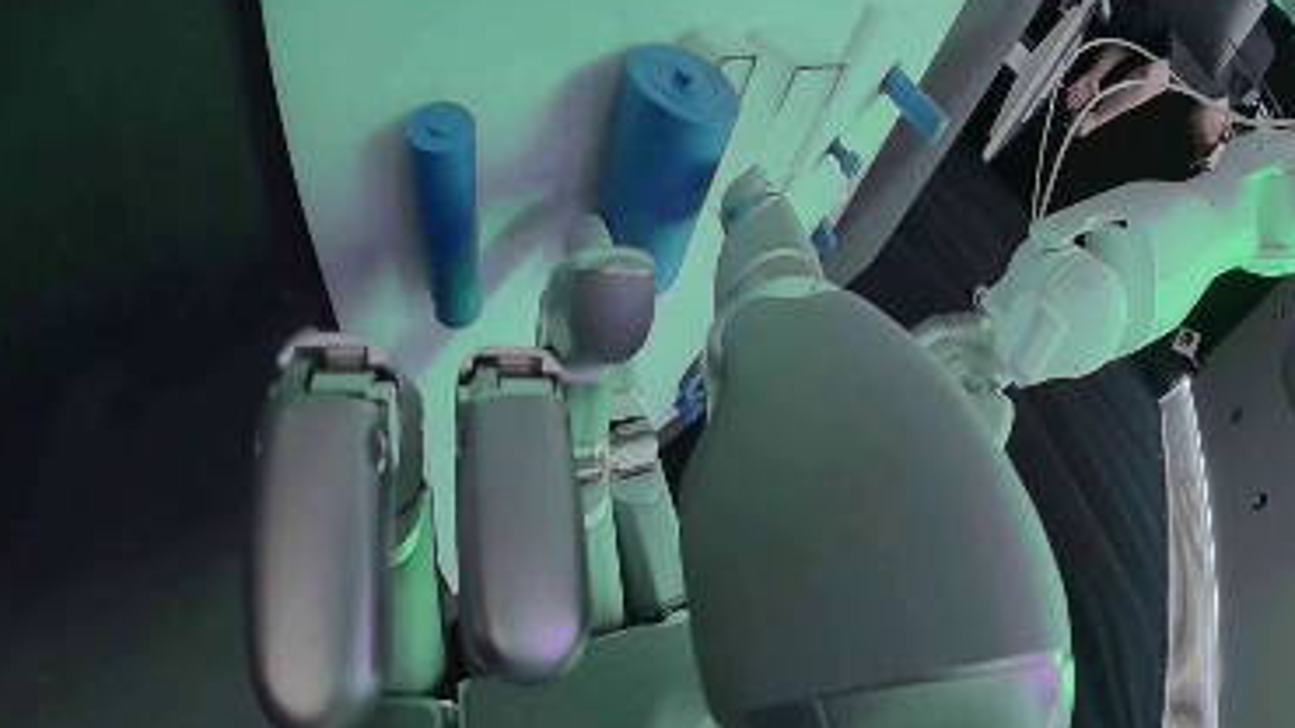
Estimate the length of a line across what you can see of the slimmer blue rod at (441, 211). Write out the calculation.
Actual size ~ 4.8 cm
Opposite edges: (438, 103), (446, 323)
Size in the image = sqrt((446 - 438)**2 + (323 - 103)**2) = 220 px
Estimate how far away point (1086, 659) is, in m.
1.022
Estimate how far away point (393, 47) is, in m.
0.074
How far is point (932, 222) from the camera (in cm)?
166.1
